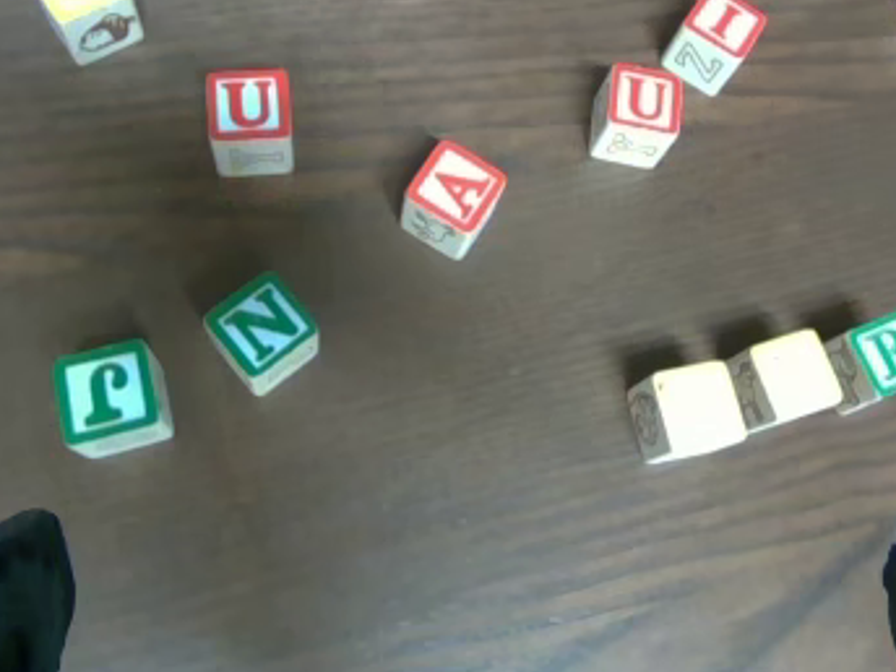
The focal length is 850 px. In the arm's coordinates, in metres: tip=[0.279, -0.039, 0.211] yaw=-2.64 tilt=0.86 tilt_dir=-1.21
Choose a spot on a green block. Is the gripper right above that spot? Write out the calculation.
Green block: pixel (266, 337)
Going straight down, the gripper lands at: (365, 595)
Error right in the picture ≈ -0.040 m
Error up in the picture ≈ 0.081 m
Picture right, in the arm's axes = (cos(yaw), sin(yaw)) = (cos(-2.64), sin(-2.64)) = (-0.877, -0.481)
Picture up, in the arm's axes = (-sin(yaw), cos(yaw)) = (0.481, -0.877)
Move = error right · picture right + error up · picture up = -0.040 · (-0.877, -0.481) + 0.081 · (0.481, -0.877) = (0.074, -0.052) m
Target = tip + move = (0.279, -0.039) + (0.074, -0.052) = (0.353, -0.091) m
Distance to move = √(0.074² + (-0.052)²) = 0.090 m
Lined up (within 0.02 m)? 0.090 ≥ 0.02, so no
